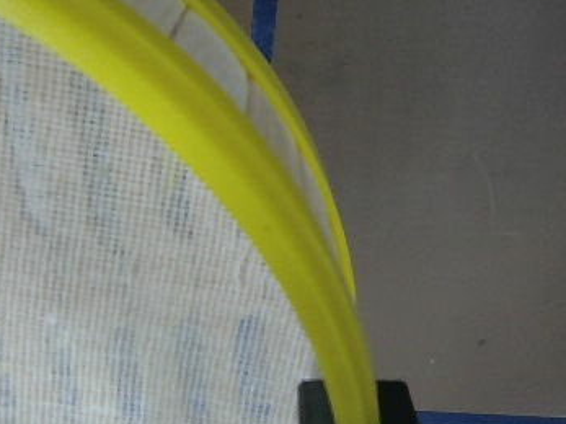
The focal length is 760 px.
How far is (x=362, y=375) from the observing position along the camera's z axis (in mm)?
123

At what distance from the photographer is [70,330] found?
0.156 metres

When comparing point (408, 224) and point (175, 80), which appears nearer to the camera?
point (175, 80)

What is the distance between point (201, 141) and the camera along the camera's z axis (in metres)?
0.102

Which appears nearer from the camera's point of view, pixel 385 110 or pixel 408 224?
pixel 385 110

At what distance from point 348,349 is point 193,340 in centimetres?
4.6

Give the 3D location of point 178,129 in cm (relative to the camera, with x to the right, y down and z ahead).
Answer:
(-1.4, -1.1, 10.2)

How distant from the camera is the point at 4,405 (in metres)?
0.165

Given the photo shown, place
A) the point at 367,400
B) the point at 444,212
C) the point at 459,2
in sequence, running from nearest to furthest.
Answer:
the point at 367,400 → the point at 459,2 → the point at 444,212

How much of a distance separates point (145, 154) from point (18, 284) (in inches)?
1.57

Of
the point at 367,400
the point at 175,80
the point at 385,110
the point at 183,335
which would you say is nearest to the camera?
the point at 175,80

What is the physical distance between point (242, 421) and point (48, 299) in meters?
0.048

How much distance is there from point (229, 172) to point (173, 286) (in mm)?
52

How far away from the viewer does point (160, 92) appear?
0.327 feet

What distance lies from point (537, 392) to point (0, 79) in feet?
1.165

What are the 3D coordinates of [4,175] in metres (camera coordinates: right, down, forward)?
(-0.051, -0.007, 0.140)

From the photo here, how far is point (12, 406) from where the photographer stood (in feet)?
0.541

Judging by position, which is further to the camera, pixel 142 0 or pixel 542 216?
pixel 542 216

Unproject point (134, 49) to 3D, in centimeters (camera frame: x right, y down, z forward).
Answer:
(-2.0, -2.1, 9.9)

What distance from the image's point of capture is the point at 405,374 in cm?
40.3

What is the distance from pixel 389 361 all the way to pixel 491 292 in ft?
0.211

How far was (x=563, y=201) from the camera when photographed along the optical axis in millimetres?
357

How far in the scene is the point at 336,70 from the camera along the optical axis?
0.327m
